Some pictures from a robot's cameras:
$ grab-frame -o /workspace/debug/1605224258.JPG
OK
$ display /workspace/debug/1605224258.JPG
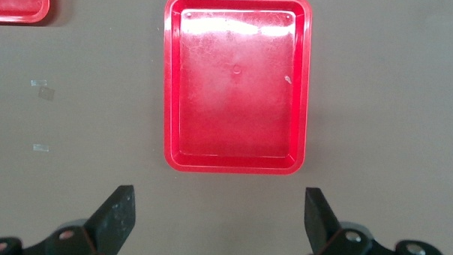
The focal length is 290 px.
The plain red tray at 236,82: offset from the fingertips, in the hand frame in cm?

right 0.4, up 2.4, forward 40.3

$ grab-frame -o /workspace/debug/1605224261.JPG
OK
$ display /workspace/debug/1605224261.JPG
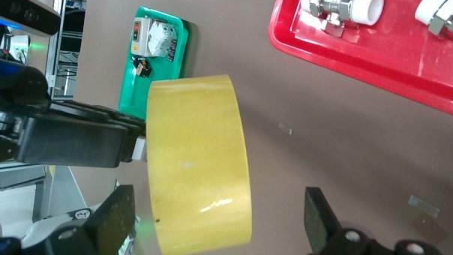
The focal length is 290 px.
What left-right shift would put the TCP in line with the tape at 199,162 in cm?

left 1.5

